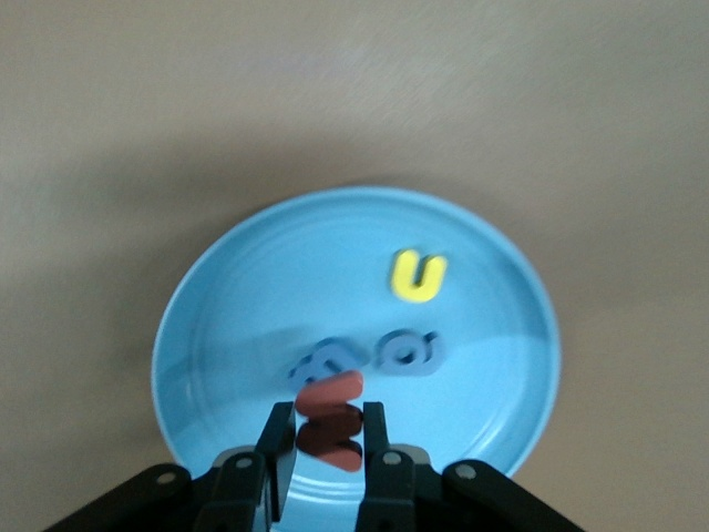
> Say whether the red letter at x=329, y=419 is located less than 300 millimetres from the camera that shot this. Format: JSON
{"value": true}
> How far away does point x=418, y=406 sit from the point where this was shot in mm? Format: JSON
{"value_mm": 232}
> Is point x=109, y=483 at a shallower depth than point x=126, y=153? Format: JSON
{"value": false}
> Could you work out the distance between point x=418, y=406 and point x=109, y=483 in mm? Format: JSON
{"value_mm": 182}
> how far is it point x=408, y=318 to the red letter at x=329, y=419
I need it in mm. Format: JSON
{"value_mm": 90}
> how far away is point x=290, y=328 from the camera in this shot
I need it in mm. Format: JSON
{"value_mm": 216}
